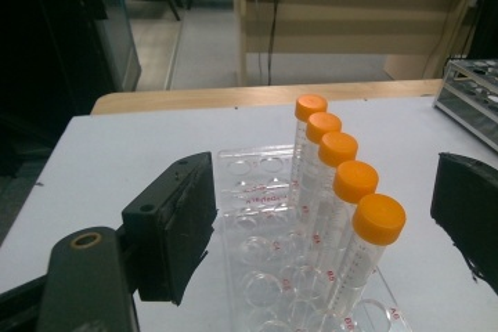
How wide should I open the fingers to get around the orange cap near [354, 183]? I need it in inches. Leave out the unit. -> 0.8
